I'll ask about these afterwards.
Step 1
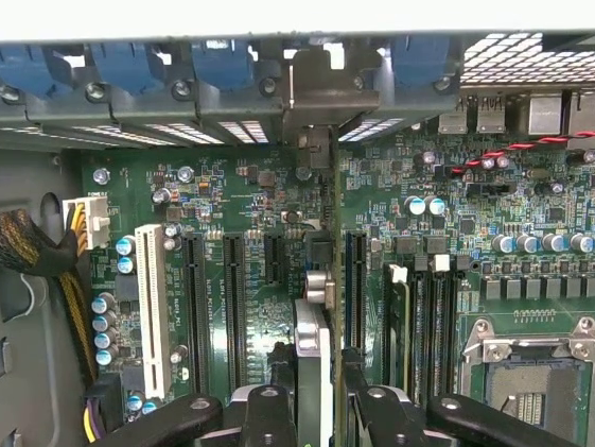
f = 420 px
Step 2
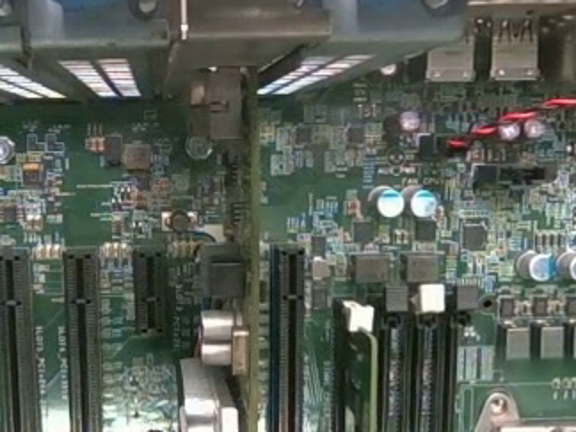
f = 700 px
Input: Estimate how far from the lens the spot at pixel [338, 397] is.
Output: Approximately 21.8 cm.
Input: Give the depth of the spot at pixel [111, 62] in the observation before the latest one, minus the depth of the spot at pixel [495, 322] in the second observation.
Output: -14.4 cm.
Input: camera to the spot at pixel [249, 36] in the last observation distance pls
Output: Approximately 10.1 cm.
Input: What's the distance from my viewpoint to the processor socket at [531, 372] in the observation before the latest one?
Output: Approximately 22.2 cm.
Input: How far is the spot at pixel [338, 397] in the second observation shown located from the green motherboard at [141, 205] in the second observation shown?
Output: Approximately 8.4 cm.
